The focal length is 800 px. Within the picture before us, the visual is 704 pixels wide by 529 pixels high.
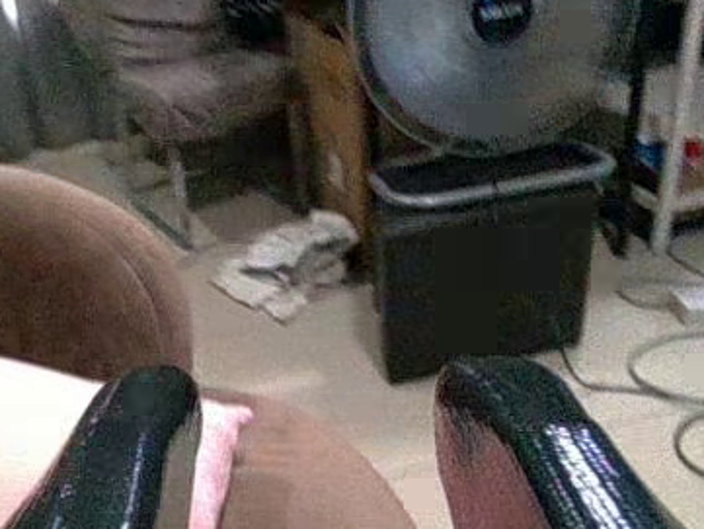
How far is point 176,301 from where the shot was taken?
80.6 cm

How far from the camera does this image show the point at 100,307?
2.458ft

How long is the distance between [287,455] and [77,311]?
24.4 centimetres

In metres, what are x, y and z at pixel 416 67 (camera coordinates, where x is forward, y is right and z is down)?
(1.327, 0.097, -0.314)

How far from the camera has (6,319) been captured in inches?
28.59

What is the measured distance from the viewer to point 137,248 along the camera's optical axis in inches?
30.61

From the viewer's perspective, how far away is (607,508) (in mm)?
68

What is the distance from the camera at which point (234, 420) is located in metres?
0.649

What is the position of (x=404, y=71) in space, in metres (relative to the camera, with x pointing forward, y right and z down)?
(1.334, 0.079, -0.310)

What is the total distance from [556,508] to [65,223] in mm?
743

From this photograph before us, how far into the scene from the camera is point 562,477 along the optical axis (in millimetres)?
72

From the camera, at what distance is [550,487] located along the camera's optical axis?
0.230 feet

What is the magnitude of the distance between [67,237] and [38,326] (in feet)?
0.298

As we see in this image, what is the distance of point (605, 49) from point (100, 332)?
963 millimetres

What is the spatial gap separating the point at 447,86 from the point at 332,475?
2.643 ft

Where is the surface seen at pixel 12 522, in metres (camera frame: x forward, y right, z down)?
(0.066, -0.030, 0.023)

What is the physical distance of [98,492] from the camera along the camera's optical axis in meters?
0.066

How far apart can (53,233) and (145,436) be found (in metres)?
0.718
